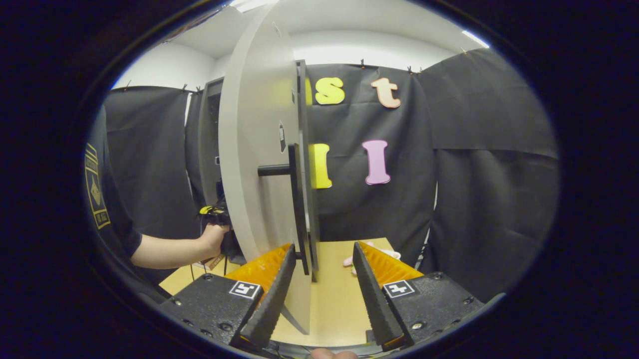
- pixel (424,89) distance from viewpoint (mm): 707
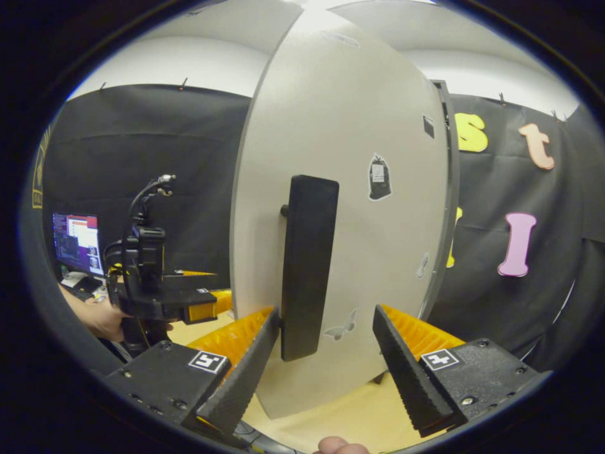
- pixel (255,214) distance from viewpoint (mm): 127
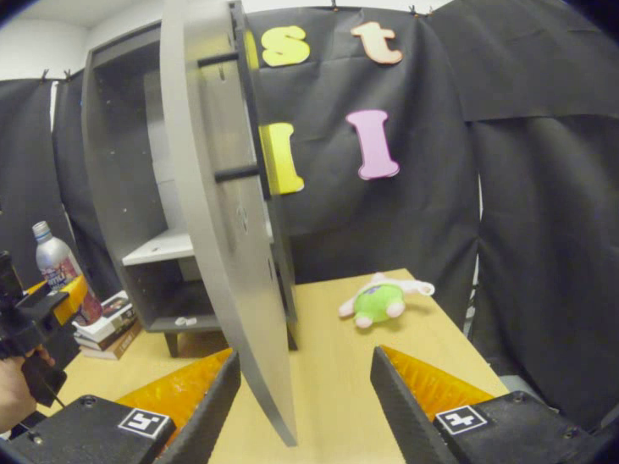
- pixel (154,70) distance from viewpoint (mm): 539
